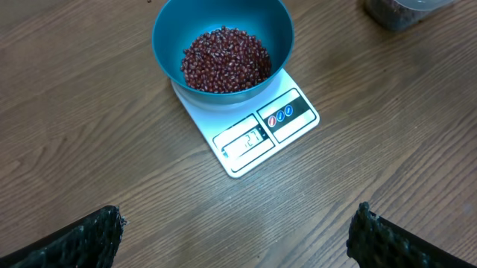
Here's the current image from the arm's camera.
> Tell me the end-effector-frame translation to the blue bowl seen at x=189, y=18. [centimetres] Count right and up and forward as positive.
(-6.7, 7.0, 29.1)
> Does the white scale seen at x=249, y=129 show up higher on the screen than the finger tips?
yes
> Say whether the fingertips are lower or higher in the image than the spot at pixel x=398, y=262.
higher
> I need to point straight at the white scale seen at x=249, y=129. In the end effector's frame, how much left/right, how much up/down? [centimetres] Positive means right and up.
(1.4, -6.8)
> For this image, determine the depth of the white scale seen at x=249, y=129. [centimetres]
33.3
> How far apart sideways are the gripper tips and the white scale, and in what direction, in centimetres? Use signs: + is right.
1.4
